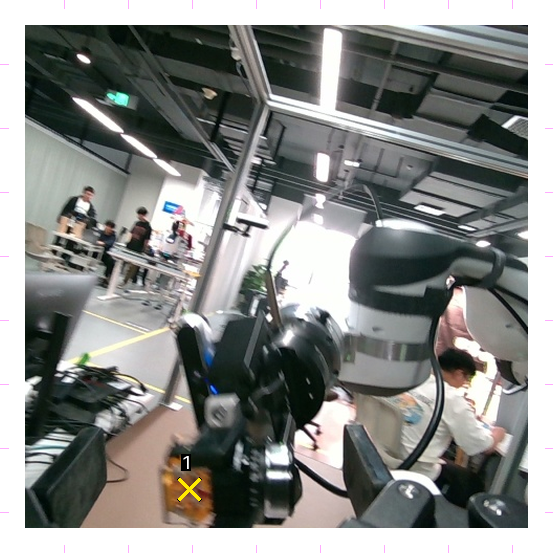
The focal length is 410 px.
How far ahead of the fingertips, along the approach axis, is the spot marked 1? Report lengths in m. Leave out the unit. 0.072
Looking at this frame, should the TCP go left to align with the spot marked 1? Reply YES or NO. YES
